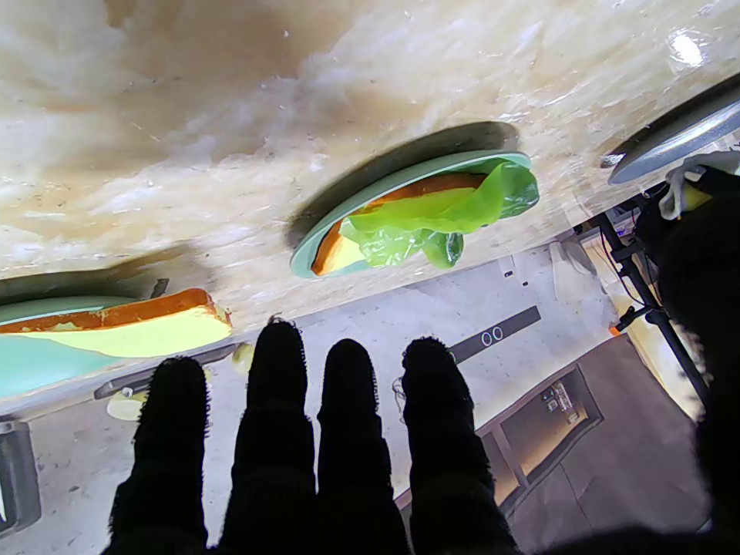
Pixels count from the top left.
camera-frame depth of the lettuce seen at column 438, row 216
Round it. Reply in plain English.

Around 10 inches.

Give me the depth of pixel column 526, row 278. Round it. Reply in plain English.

The camera is 41 inches from pixel column 526, row 278.

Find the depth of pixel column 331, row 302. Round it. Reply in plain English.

About 26 inches from the camera.

